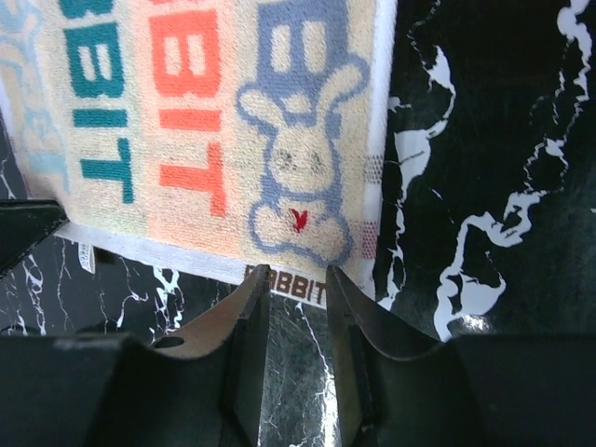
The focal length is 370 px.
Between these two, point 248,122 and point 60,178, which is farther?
point 60,178

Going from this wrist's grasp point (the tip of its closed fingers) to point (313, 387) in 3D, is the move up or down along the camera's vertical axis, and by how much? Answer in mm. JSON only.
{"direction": "down", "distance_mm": 66}

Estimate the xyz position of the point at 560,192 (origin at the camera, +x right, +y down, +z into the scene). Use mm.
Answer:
(86, -12, 121)

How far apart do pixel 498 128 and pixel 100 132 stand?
0.195 meters

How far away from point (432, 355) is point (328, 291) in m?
0.102

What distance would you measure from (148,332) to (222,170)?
0.141 metres

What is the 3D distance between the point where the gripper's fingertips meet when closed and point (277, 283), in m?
0.030

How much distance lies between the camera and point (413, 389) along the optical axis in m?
0.047

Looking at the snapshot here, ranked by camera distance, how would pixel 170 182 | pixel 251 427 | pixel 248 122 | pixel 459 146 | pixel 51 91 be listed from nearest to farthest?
pixel 251 427 → pixel 459 146 → pixel 248 122 → pixel 170 182 → pixel 51 91

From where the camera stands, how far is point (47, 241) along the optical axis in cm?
27.7

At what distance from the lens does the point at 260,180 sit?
16.3cm

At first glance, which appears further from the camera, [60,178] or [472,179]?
[60,178]

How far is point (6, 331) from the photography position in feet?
1.162

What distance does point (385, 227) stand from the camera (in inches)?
5.97

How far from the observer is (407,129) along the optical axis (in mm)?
137

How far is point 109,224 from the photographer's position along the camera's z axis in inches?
8.70

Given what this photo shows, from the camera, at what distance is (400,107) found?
13.6cm

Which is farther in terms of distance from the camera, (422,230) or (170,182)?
(170,182)

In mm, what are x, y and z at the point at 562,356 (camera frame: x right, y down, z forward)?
(24, 12, 33)

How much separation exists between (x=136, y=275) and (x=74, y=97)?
0.111m

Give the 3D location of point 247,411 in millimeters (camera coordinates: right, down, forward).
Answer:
(-13, 44, 87)

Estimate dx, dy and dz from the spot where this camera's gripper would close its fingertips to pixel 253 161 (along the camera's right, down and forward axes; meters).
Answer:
(-0.019, -0.049, 0.013)

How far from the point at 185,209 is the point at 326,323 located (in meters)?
0.092

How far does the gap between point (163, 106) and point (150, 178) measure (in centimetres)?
3.8

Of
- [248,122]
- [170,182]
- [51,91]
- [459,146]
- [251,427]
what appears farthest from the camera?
[51,91]

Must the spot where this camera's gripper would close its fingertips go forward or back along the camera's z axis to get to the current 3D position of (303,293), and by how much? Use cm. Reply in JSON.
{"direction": "forward", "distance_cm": 2.3}

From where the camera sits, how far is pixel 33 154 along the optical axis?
9.36 inches
